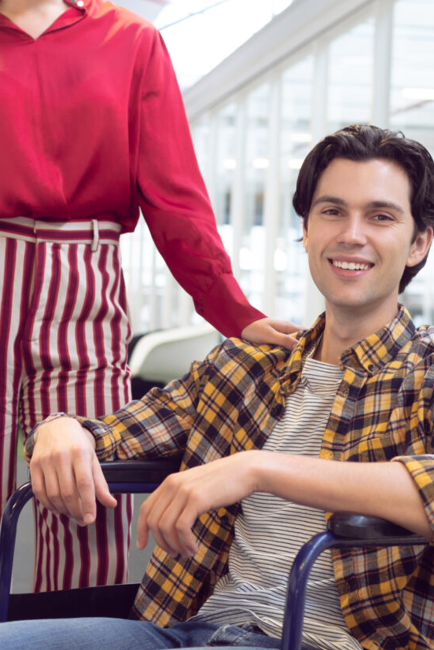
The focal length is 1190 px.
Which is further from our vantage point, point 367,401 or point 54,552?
point 54,552

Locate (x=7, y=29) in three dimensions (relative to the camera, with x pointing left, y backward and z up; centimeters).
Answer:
(32, -184, 45)

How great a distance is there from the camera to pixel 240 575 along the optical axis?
158 cm

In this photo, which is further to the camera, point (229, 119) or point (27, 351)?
point (229, 119)

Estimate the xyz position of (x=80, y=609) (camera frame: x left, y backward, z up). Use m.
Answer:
(0.18, -1.58, -0.38)

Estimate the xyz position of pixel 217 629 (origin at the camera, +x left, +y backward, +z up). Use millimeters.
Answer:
(0, -1511, -389)

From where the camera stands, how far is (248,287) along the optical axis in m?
10.5

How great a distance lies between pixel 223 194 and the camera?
38.5 feet

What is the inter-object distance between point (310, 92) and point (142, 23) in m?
6.62

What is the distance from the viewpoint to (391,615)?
1.42 metres

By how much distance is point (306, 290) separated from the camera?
810 cm

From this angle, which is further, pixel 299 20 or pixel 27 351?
pixel 299 20

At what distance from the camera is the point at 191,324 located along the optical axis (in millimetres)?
11896

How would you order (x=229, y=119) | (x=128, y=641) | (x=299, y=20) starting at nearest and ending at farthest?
(x=128, y=641) < (x=299, y=20) < (x=229, y=119)

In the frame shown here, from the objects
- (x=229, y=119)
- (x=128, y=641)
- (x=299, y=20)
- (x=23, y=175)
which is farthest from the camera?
(x=229, y=119)

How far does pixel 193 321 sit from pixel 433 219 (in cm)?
1009

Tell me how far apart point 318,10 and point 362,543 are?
22.2 feet

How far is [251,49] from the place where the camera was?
9643 millimetres

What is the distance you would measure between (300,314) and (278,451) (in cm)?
679

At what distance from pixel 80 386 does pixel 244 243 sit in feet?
28.4

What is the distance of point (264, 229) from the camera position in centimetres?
950

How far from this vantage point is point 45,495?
59.4 inches

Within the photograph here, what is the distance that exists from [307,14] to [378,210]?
6508mm
